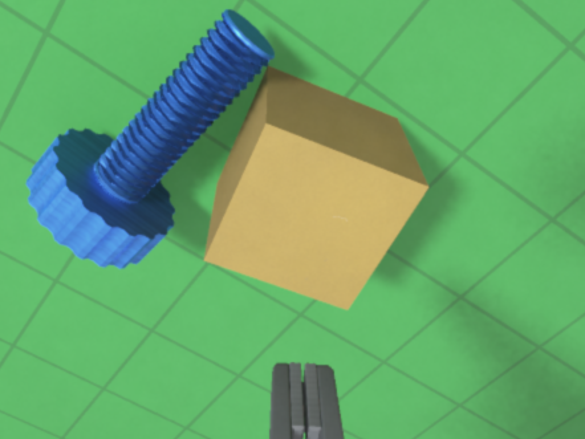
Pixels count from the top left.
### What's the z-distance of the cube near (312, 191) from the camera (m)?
0.166

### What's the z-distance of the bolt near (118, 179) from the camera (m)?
0.182

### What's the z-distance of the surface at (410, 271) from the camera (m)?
0.244

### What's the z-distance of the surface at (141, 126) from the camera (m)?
0.175

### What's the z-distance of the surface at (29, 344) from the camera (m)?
0.262

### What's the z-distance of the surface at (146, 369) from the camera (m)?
0.272

